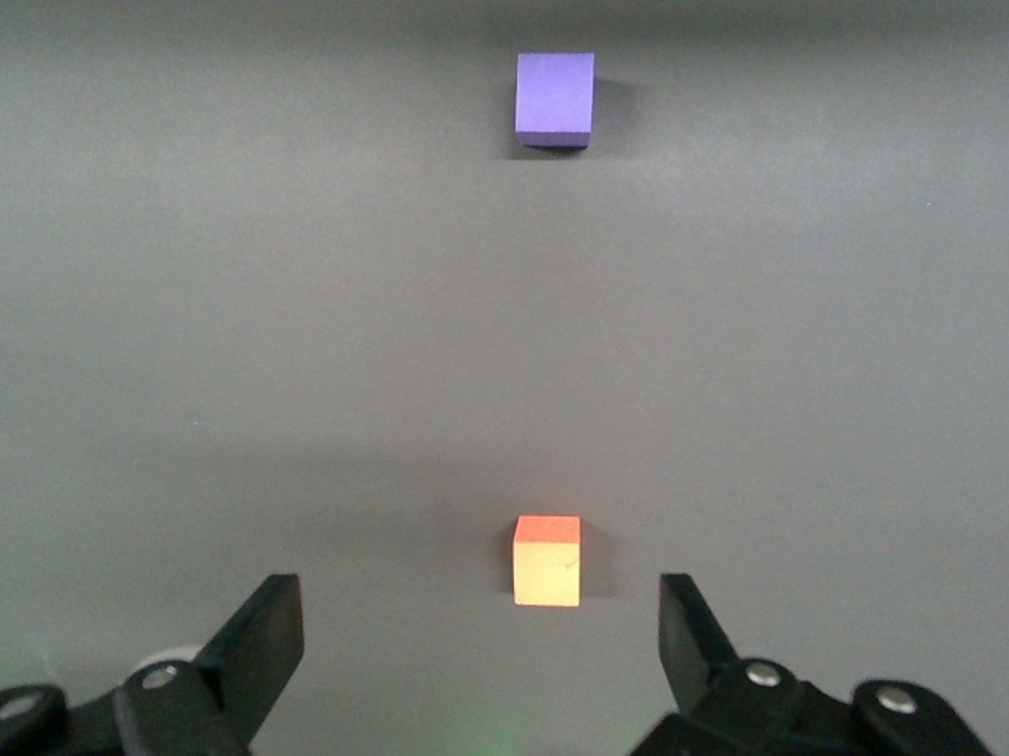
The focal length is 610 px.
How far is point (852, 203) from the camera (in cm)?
52.8
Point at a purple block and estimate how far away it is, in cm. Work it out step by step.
Position in the image: (555, 79)
Opposite edges: (516, 100), (591, 100)
Span in the image = 591 − 516 = 75 px
Actual span ≈ 6.0 cm
Distance = focal length × actual span ÷ span in the image = 610 × 6.0 ÷ 75 = 48.8 cm
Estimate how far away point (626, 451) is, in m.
0.59
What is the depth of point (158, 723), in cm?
9.2
